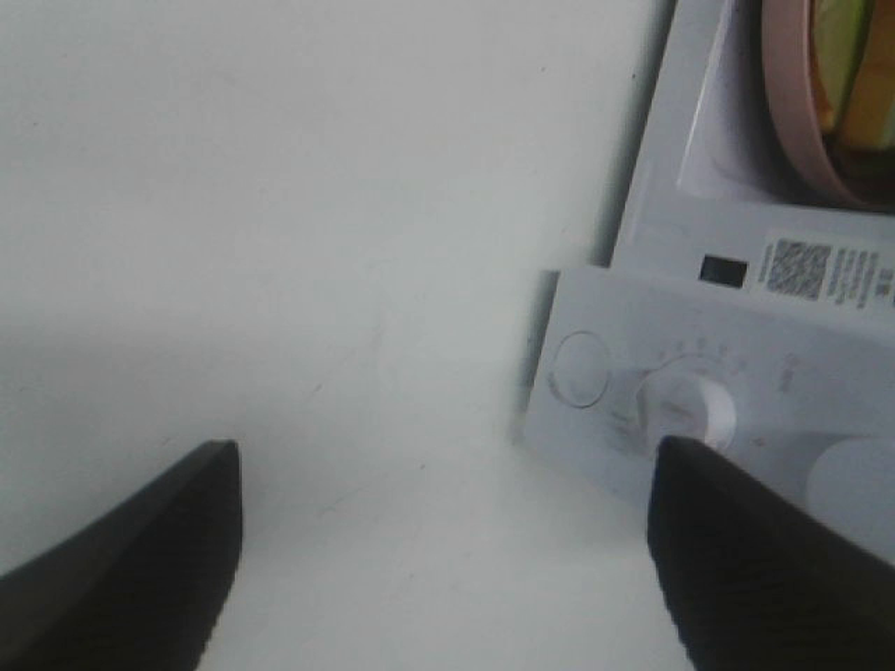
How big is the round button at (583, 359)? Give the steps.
Real size ≈ 3.7 cm
Opposite edges: (572, 406), (590, 333)
Apparent size = √((590 - 572)² + (406 - 333)²) = 75 px
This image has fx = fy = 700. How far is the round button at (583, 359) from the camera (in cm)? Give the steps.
Depth = focal length · real size / apparent size = 700 · 3.7 / 75 = 34.5 cm
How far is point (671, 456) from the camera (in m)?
0.112
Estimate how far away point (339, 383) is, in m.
0.315
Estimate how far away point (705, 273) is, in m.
0.292
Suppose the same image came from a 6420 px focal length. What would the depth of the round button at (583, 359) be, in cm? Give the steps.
Depth = focal length · real size / apparent size = 6420 · 3.7 / 75 = 316.7 cm
